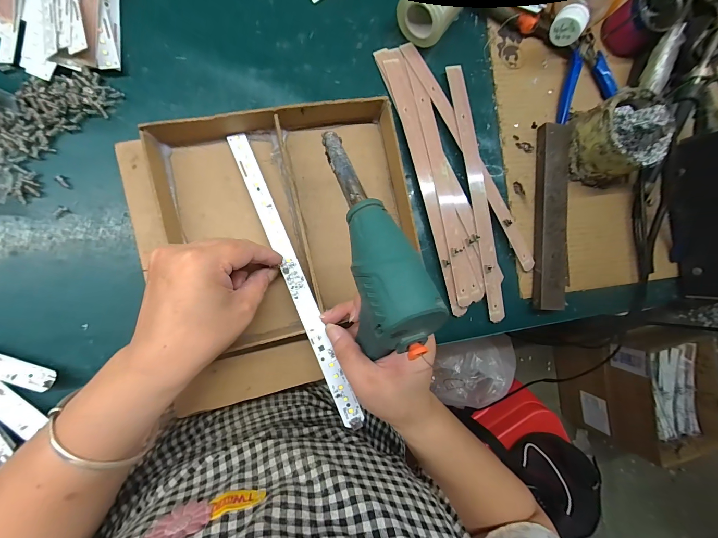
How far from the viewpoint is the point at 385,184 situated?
319 mm

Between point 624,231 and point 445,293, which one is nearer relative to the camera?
point 445,293

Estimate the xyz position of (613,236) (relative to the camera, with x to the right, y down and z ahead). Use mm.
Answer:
(308, -39, 365)

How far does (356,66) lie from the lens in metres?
0.322

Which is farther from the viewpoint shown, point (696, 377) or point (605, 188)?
point (696, 377)

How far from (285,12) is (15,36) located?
23.7 cm

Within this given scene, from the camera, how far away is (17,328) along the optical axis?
25.9cm

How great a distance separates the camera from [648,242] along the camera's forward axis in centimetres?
35.6

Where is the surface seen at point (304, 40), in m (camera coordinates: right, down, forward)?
(-0.057, -0.238, 0.314)

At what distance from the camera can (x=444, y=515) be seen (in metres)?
0.223

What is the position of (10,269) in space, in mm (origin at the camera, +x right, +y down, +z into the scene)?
(-298, 0, 258)

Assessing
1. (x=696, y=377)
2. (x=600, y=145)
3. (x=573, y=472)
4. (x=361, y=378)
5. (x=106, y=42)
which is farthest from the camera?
(x=696, y=377)

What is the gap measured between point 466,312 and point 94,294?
36.3 cm

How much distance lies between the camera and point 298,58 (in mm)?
312

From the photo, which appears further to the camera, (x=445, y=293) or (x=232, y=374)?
(x=445, y=293)

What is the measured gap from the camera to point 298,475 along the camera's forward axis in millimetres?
230

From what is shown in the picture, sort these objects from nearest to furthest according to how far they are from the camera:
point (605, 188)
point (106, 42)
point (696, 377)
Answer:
1. point (106, 42)
2. point (605, 188)
3. point (696, 377)

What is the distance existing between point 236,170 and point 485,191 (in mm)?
259

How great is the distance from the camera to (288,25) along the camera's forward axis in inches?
12.31

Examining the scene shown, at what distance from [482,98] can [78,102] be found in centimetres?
40.1

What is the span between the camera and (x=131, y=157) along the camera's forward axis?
0.276 meters

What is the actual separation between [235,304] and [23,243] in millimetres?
211

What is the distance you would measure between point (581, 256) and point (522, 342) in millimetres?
1004
